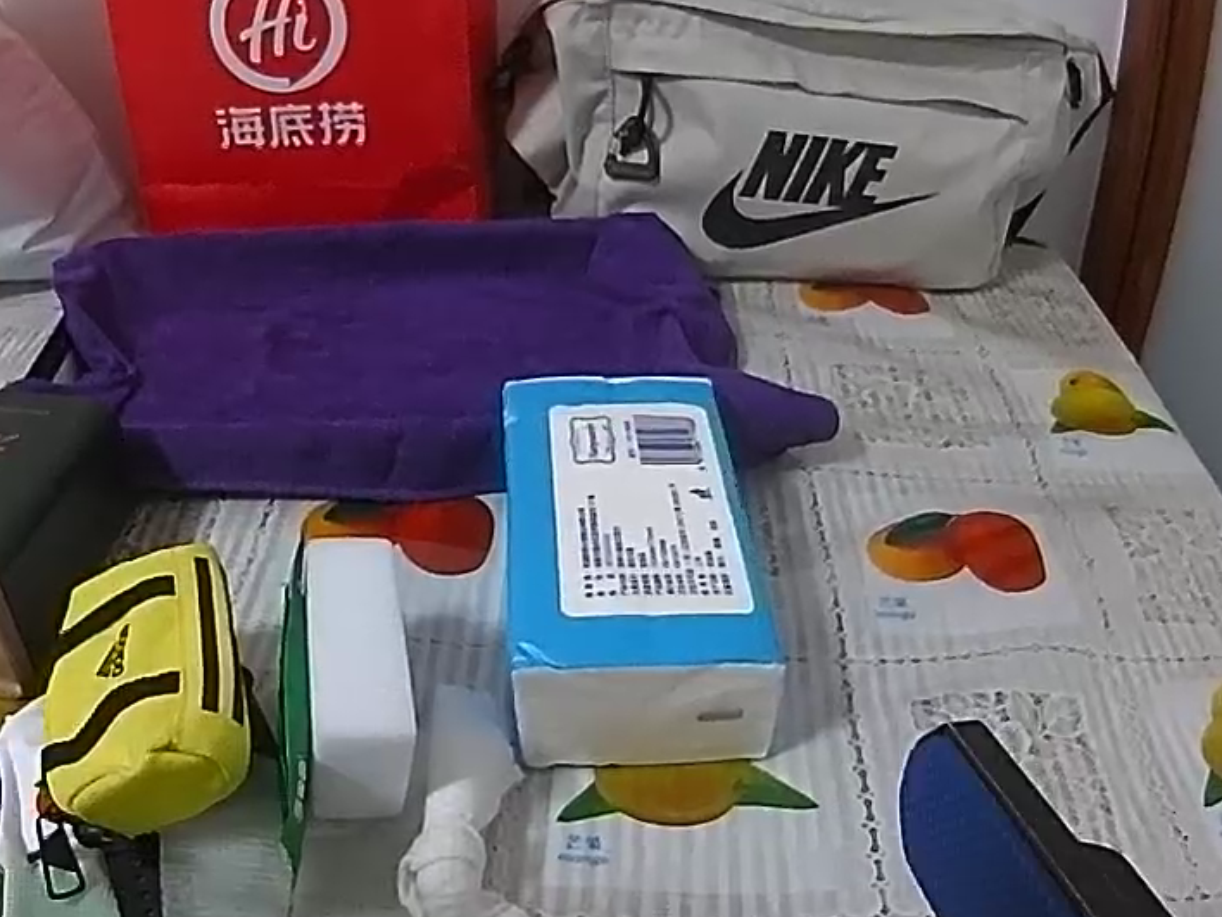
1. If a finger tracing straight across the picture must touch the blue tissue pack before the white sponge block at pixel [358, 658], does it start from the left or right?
right
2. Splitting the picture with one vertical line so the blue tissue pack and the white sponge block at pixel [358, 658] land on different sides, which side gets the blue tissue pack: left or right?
right
